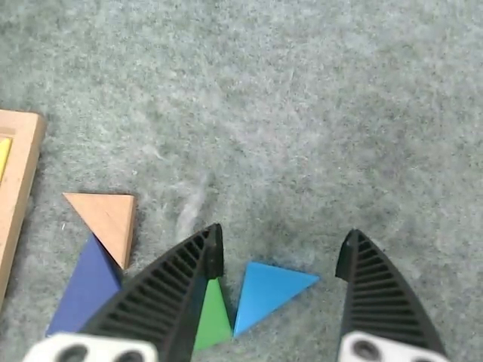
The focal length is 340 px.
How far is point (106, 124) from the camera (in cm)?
19.3
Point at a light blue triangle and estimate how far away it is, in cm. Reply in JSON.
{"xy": [268, 289], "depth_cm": 16.9}
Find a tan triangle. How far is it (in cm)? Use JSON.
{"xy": [106, 215], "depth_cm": 17.5}
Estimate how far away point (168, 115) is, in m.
0.196
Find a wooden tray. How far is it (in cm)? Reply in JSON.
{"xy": [16, 189], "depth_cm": 17.7}
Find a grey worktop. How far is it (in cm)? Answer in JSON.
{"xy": [302, 90], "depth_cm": 20.4}
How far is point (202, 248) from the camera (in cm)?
11.7
